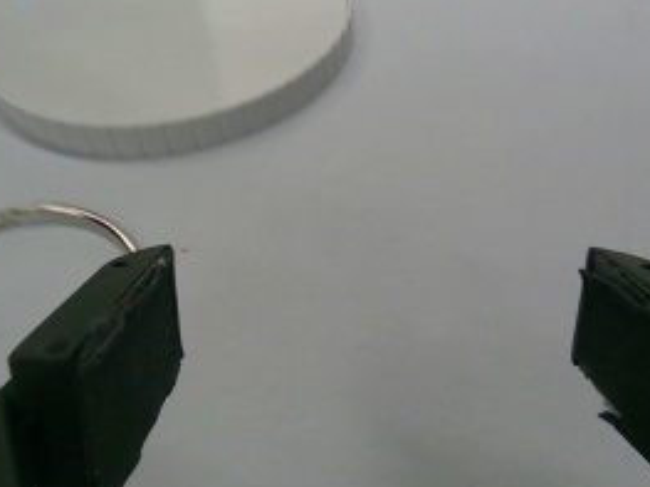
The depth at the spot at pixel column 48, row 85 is 21.6 cm.
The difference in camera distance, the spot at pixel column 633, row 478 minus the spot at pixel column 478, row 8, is -12.9 cm.
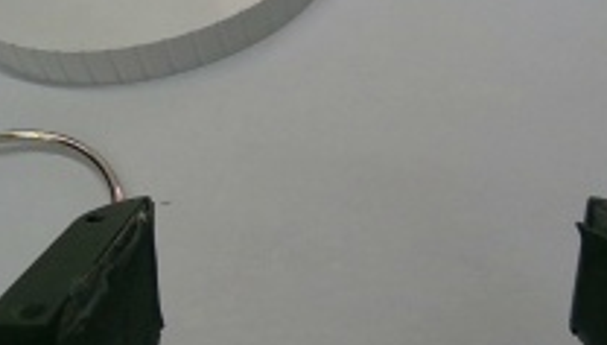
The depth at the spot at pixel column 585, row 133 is 19.7 cm.
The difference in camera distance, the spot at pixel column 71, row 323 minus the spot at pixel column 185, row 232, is -12.3 cm.
